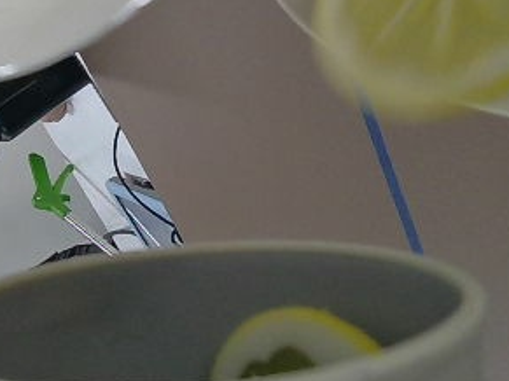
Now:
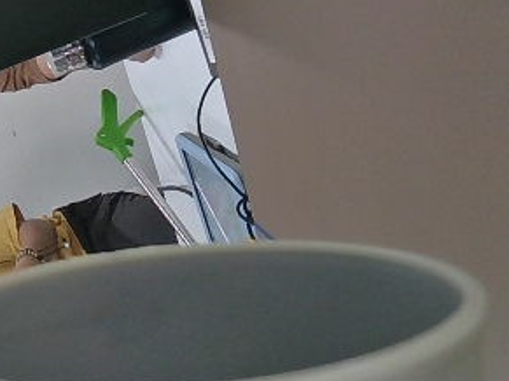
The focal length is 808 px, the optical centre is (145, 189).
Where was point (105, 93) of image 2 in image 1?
[32, 157]
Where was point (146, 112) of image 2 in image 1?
[75, 166]
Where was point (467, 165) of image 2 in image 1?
[337, 156]
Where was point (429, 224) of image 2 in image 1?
[325, 216]
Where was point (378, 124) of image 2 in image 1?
[258, 137]
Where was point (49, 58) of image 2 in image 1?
out of view
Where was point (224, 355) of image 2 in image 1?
out of view
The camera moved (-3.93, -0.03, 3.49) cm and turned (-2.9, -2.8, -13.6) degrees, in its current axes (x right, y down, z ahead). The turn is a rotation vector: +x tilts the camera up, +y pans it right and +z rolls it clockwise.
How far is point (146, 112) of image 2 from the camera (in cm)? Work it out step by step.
Same point in image 1: (75, 166)
Lens distortion: small
With the camera's turn undone = (75, 166) rotated by (2.9, 2.8, 13.6) degrees = (126, 114)
Parallax in x = 126 - 146 = -20 px
Pixels from centre = 126 - 145 = -19 px
Depth = (focal length * move right - pixels from centre * move ahead) / parallax = (808 * (-3.93) - (-19) * 3.49) / (-20) = (-3175.44 - (-66.31)) / (-20) = -3109.13 / (-20) = 155.5 cm
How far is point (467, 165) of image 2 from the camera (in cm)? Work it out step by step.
Same point in image 1: (337, 156)
Lens distortion: small
With the camera's turn undone = (337, 156) rotated by (2.9, 2.8, 13.6) degrees = (387, 166)
Parallax in x = 387 - 467 = -80 px
Pixels from centre = 387 - 145 = 242 px
Depth = (focal length * move right - pixels from centre * move ahead) / parallax = (808 * (-3.93) - 242 * 3.49) / (-80) = (-3175.44 - 844.58) / (-80) = -4020.02 / (-80) = 50.3 cm
